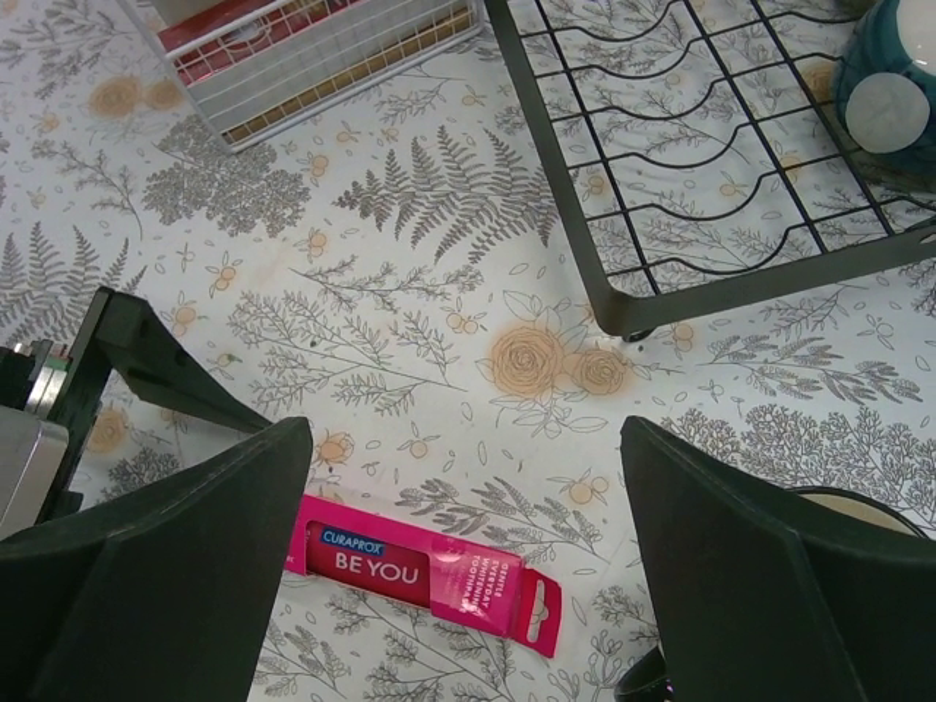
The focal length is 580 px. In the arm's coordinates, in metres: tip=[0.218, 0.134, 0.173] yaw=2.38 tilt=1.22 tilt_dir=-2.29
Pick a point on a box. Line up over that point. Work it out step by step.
Box: at (424, 574)
Spot straight below the gripper: (502, 498)
Gap right in the picture ~ -0.036 m
Gap up in the picture ~ -0.037 m
Picture right, in the arm's axes = (cos(yaw), sin(yaw)) = (cos(2.38), sin(2.38)) = (-0.724, 0.690)
Picture up, in the arm's axes = (-sin(yaw), cos(yaw)) = (-0.690, -0.724)
Move = gap right * picture right + gap up * picture up = -0.036 * (-0.724, 0.690) + (-0.037) * (-0.690, -0.724) = (0.052, 0.002) m
Goal = tip + move = (0.218, 0.134) + (0.052, 0.002) = (0.270, 0.136) m
Length of the move = sqrt(0.052**2 + 0.002**2) = 0.052 m
Lined up to begin with (within 0.02 m)? 0.052 >= 0.02, so no
